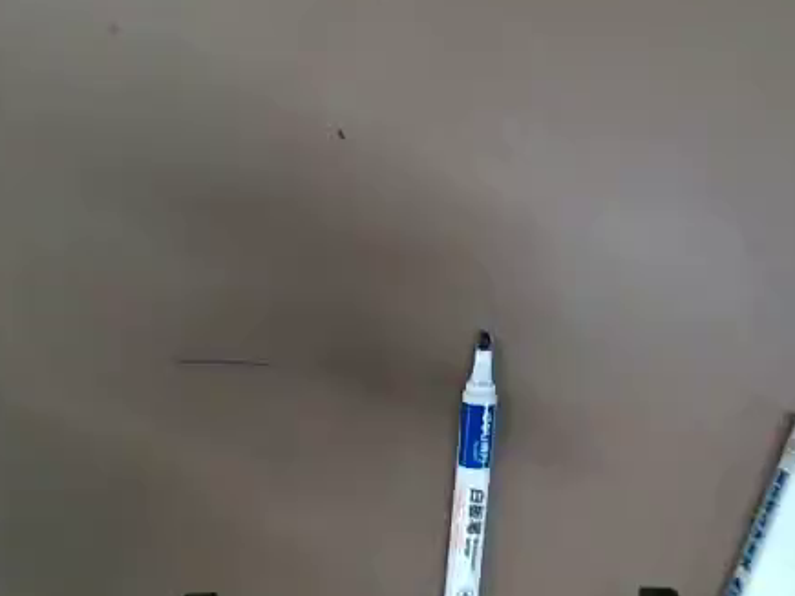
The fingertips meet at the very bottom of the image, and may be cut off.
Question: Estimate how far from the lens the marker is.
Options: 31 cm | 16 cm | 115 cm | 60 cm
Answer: 31 cm

